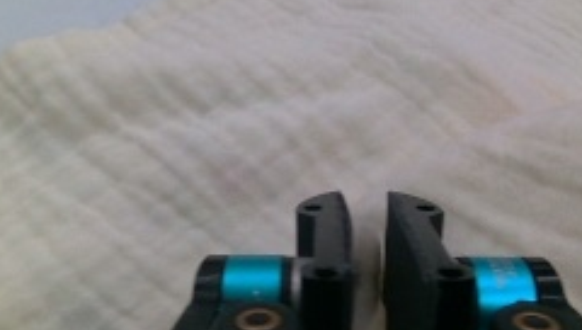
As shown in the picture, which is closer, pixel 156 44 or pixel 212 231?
pixel 212 231

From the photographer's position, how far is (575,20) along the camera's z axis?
0.193 metres

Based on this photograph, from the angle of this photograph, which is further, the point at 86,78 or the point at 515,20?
the point at 515,20

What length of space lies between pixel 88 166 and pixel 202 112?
0.114 ft

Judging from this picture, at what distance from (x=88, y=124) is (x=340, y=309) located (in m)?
0.104

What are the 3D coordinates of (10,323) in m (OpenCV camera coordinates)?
(-0.063, 0.036, 0.118)

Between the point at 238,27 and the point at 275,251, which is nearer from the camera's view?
the point at 275,251

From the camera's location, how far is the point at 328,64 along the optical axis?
170 millimetres

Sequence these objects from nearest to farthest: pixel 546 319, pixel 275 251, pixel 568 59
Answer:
pixel 546 319
pixel 275 251
pixel 568 59

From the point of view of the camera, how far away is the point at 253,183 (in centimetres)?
14.4

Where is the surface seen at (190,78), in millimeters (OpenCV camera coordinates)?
(-30, -25, 162)

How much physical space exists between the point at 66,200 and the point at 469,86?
124 mm

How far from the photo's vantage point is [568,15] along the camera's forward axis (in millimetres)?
194

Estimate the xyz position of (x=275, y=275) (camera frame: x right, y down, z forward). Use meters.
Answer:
(-0.002, 0.017, 0.081)

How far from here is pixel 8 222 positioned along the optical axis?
0.434 ft

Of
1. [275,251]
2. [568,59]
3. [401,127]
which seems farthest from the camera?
[568,59]

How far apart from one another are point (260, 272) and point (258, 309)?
11 mm

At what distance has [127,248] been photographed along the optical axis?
131 mm

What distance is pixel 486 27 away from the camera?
0.186 meters

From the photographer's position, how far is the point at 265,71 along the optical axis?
0.166 meters

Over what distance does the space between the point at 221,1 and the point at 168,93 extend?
0.141 feet

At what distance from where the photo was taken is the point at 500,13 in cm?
19.1

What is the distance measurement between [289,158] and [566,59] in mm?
106
